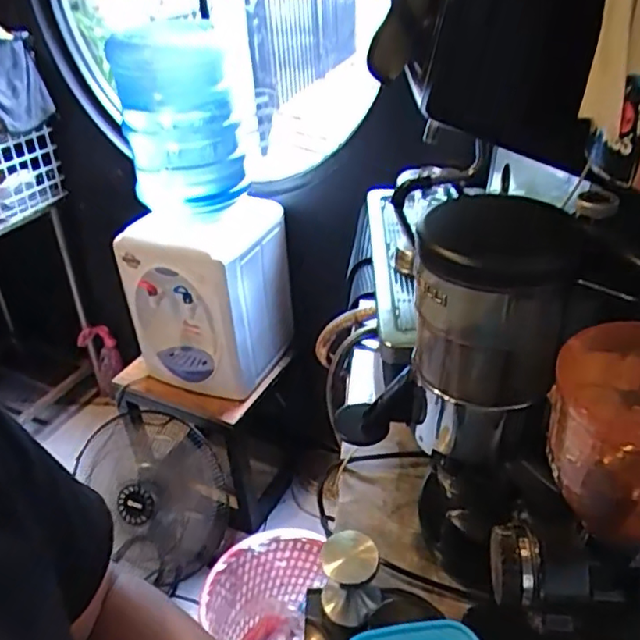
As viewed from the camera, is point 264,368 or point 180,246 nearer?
point 180,246

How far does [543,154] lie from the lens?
1.660 feet

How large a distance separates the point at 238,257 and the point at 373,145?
39.3 centimetres

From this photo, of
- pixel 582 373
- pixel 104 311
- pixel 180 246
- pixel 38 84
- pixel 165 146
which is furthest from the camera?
pixel 104 311

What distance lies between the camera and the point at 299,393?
191.7 centimetres

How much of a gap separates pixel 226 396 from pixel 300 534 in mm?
374

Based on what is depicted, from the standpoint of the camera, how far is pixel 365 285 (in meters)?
1.200

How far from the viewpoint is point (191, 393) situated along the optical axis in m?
1.574

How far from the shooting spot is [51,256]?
1.968m

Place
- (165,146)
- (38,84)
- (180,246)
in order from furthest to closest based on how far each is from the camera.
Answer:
(38,84)
(180,246)
(165,146)

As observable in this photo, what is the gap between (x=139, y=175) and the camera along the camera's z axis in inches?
52.61

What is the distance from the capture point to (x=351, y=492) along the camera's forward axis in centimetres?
72.0

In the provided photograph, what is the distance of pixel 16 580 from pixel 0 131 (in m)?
1.577

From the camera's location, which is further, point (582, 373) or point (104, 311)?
point (104, 311)

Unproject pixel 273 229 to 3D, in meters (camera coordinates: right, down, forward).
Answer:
(-0.116, -0.225, 1.540)

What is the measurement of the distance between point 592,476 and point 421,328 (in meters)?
0.183

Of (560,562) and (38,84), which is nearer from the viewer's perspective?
(560,562)

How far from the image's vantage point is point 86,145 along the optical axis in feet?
5.345

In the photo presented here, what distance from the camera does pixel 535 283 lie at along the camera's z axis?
1.399 feet

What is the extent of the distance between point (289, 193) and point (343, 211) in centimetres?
23.9

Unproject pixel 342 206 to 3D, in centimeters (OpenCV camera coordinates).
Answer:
(5.2, -26.8, 145.6)

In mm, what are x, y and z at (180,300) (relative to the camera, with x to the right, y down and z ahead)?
(-330, -45, 1460)

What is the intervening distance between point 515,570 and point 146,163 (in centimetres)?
112.8
